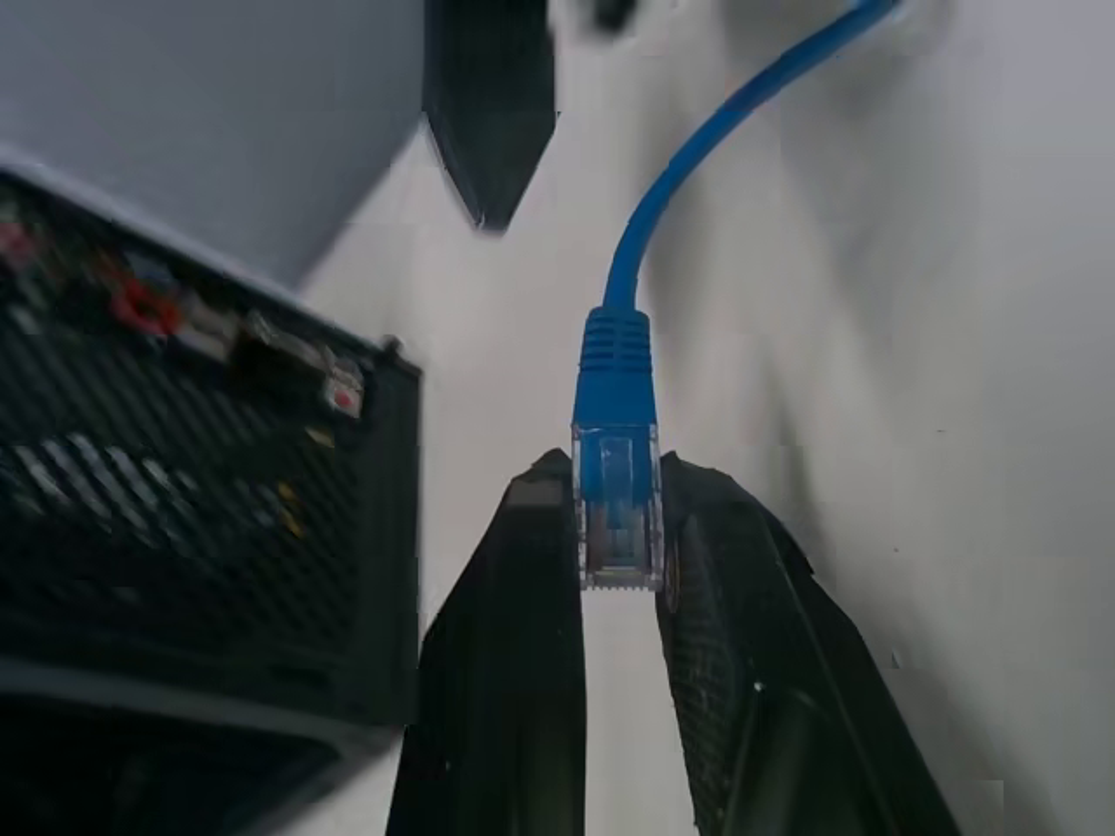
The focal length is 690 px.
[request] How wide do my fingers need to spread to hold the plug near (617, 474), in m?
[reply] A gripper closing on the plug near (617, 474) needs an opening of about 0.011m.
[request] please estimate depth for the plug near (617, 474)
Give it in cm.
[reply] In camera coordinates, the plug near (617, 474) has a depth of 9.2cm.
